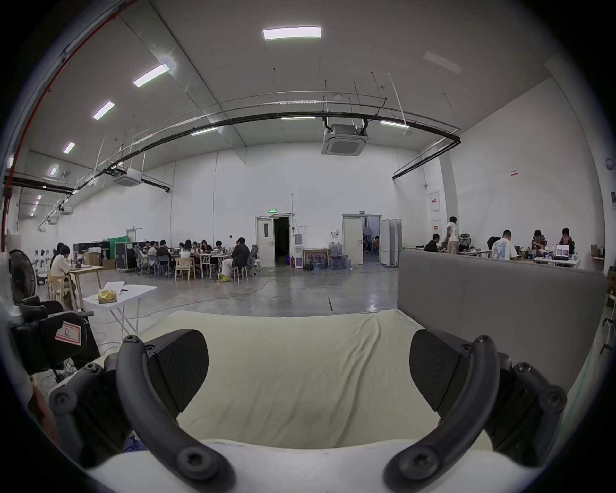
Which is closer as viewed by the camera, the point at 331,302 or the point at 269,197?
the point at 331,302

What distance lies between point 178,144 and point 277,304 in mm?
7668

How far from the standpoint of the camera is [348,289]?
392.9 cm

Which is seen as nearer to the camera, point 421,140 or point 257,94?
point 257,94

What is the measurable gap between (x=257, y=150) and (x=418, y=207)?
7813 mm

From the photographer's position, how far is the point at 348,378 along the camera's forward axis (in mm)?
650

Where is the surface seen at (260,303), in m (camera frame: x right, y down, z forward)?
(-0.854, 1.021, 3.148)

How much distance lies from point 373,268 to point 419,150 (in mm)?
6428

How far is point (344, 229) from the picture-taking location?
742.9 cm

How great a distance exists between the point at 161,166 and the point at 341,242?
9.886 m

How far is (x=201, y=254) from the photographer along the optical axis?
201.24 inches

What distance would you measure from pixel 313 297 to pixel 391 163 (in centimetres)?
724.0

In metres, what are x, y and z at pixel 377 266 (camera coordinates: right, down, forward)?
(2.691, 0.769, 6.691)

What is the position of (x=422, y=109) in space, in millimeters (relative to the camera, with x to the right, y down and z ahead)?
(3736, -4474, 4062)

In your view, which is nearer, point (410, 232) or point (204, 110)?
point (204, 110)

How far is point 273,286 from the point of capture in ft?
14.354

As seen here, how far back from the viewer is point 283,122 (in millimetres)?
5612

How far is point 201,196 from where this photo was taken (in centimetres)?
713.7

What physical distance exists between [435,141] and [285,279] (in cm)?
847.8

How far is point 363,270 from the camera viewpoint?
631.1cm

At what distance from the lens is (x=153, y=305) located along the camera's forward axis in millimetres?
2475
